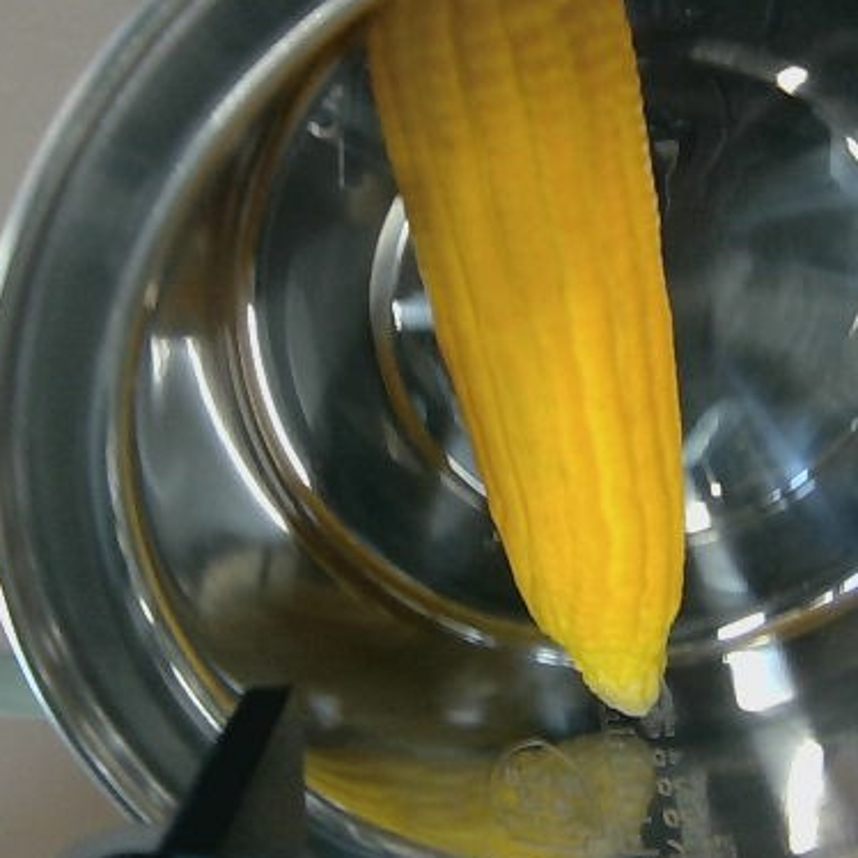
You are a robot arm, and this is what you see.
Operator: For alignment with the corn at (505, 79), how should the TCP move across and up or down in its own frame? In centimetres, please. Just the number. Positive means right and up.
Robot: (-1.7, 9.7)
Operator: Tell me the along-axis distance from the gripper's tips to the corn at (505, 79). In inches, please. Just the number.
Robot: 1.3
